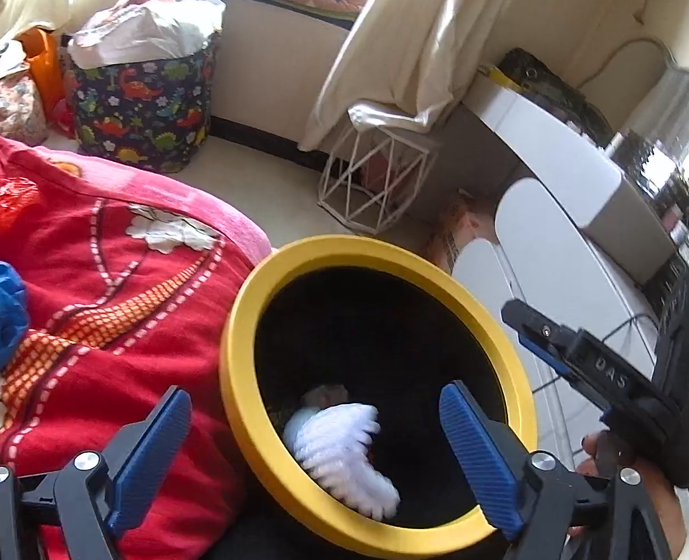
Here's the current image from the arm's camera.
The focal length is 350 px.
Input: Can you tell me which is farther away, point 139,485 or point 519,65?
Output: Point 519,65, by depth.
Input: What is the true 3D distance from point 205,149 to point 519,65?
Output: Roughly 1303 mm.
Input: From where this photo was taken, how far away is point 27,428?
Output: 113 mm or so.
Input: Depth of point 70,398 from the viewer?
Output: Maybe 135 mm.
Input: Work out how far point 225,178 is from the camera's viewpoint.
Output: That's 1209 mm.
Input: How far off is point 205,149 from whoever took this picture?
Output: Roughly 1274 mm from the viewpoint.
